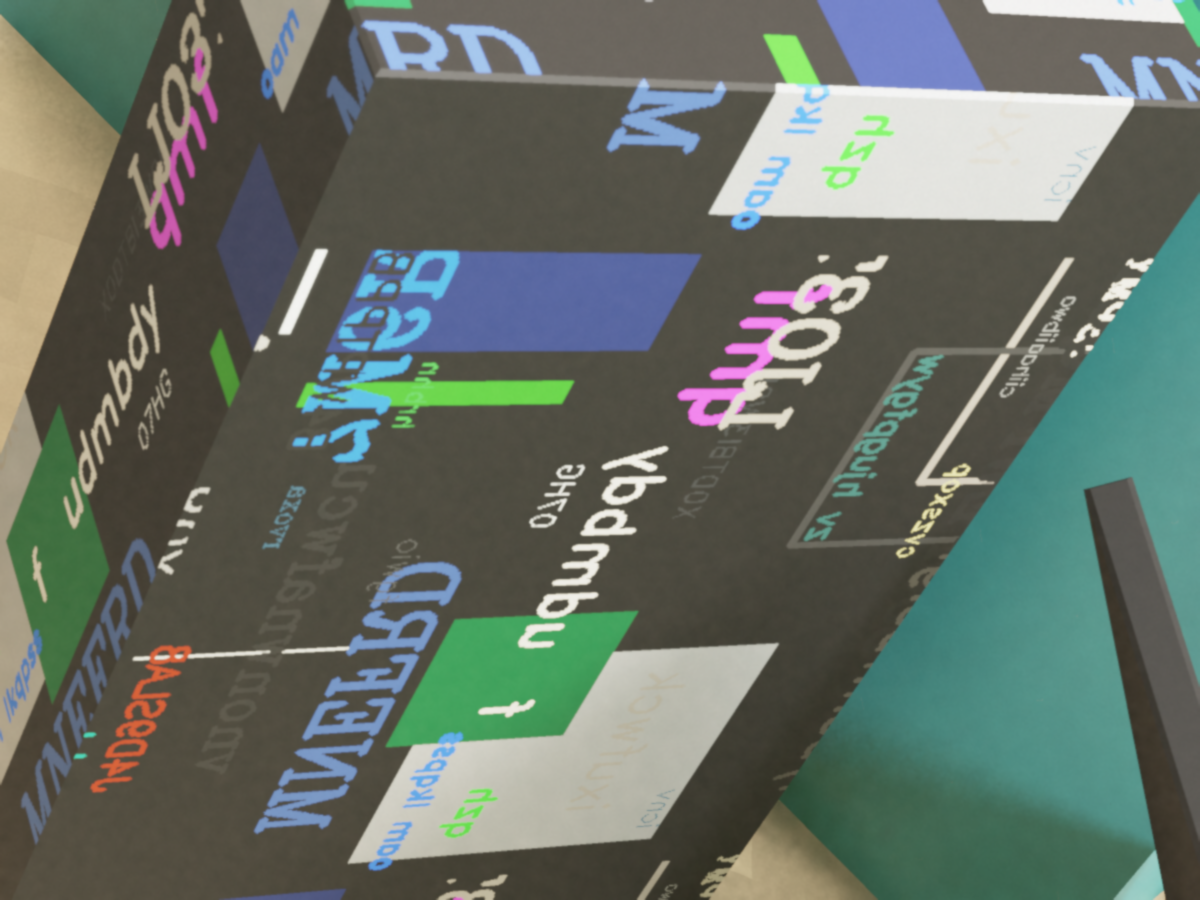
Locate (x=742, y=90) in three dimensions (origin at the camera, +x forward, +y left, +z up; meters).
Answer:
(0.482, -0.020, 0.050)

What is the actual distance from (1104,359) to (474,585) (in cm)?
12.9

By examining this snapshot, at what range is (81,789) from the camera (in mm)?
569

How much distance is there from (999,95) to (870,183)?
0.075 ft

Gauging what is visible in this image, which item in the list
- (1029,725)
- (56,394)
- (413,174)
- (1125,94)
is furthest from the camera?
(1029,725)

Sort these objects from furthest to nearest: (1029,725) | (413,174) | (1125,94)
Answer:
(1029,725) → (1125,94) → (413,174)

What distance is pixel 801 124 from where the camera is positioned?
49.2 centimetres

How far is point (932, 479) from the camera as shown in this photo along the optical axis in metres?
0.579

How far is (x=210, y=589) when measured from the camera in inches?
21.09

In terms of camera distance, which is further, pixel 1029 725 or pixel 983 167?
pixel 1029 725

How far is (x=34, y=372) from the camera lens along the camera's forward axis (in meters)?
0.575

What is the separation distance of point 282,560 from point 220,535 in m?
0.014

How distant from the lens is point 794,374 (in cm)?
54.1

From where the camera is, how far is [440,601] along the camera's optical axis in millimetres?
560

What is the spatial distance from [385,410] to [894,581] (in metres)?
0.125

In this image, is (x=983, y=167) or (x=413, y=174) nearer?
(x=413, y=174)

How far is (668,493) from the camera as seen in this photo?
0.556m

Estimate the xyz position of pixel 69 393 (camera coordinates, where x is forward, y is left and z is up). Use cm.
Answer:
(56.0, 8.7, 0.9)

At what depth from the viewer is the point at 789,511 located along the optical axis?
0.573 m

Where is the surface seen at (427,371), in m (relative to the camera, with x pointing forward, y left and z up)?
(0.509, 0.026, 0.012)

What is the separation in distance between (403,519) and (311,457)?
1.03 inches

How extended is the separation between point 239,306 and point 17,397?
0.724ft
